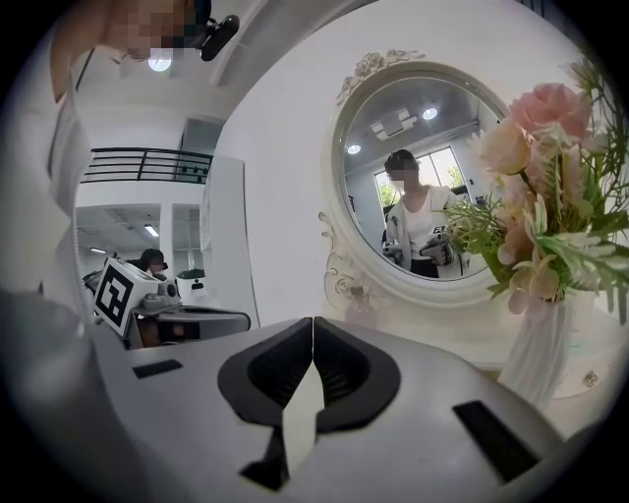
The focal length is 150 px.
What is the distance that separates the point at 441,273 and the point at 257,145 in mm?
1178

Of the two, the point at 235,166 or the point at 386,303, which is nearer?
the point at 386,303

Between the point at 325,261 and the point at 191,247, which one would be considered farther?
the point at 191,247

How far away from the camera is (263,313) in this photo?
89.6 cm

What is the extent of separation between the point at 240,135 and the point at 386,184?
166.2 cm

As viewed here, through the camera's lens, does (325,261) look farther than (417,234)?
Yes

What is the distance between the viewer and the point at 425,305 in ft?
0.839

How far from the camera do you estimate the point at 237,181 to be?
3.316 feet

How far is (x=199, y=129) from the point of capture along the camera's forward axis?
103.02 inches

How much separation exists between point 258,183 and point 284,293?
65.6 cm

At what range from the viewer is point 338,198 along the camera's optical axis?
0.394 m

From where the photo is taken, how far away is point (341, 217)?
1.272 ft

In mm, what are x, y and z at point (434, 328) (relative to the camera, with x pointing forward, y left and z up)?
(239, -250, -167)

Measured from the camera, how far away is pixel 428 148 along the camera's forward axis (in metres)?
0.257

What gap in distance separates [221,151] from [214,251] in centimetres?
222.9

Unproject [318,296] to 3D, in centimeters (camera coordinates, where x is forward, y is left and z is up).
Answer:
(49.8, -1.2, -16.3)

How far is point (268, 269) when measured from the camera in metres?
0.776
